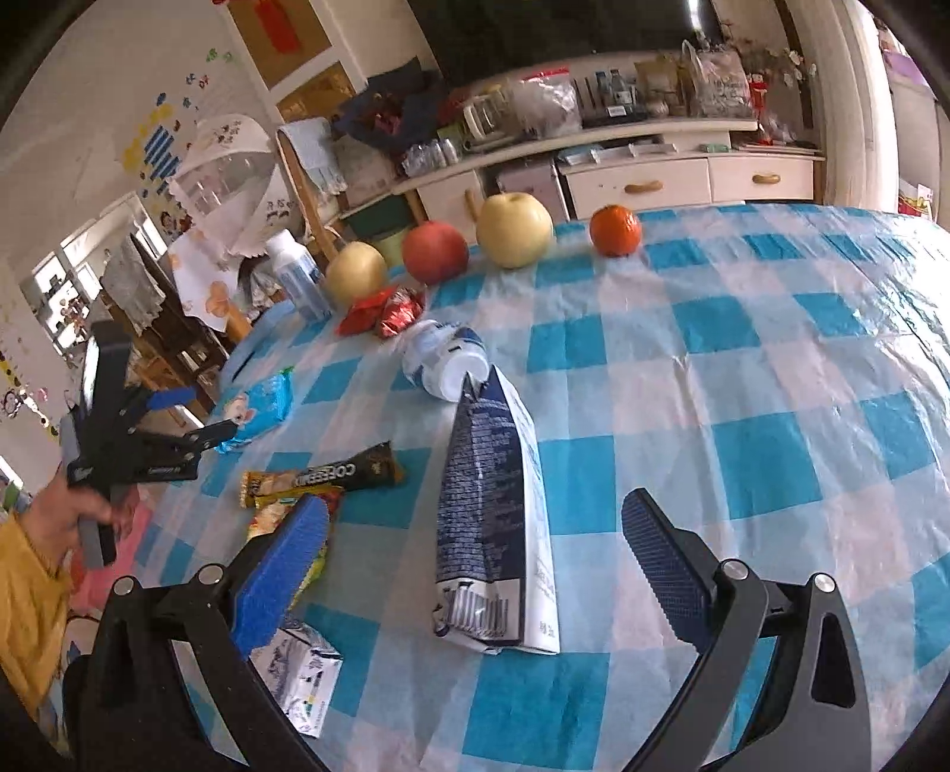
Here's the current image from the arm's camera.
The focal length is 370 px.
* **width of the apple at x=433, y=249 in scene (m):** 0.073
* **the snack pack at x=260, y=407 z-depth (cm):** 31.2
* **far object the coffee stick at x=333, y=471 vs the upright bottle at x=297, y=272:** upright bottle
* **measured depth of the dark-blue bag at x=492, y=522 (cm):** 12.4
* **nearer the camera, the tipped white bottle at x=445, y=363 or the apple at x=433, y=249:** tipped white bottle
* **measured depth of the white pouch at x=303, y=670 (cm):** 11.9
